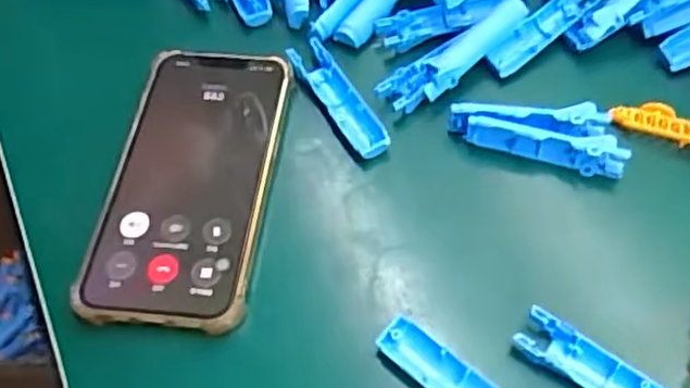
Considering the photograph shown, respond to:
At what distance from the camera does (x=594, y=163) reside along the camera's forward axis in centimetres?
35.0

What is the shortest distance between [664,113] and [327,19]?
183 millimetres

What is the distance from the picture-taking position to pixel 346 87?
1.250ft

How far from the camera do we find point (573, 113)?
0.351 meters

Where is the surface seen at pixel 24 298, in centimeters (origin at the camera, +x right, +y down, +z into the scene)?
(-44.5, 14.3, 107.0)

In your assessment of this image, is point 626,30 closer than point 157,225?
No

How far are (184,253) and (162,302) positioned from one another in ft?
0.082

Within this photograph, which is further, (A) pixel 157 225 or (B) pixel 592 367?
(A) pixel 157 225

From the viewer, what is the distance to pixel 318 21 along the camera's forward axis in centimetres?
39.2

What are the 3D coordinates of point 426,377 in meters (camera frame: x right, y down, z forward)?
(0.033, 0.074, 0.300)

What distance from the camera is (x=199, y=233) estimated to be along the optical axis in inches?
13.46

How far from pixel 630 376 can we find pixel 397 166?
177 millimetres

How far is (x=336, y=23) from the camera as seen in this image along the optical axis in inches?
15.70

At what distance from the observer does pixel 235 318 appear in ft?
1.063

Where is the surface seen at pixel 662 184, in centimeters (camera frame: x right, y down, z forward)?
(16.8, -0.5, 37.9)

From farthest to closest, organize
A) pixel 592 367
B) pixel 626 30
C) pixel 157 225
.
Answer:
pixel 626 30 > pixel 157 225 > pixel 592 367

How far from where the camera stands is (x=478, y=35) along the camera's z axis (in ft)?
1.257

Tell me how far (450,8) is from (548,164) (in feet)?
0.341

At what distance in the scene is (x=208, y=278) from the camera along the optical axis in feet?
1.077

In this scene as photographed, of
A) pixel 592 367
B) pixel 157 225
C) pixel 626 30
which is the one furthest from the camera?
pixel 626 30

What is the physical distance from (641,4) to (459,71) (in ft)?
0.352

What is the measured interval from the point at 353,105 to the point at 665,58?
17.0 centimetres
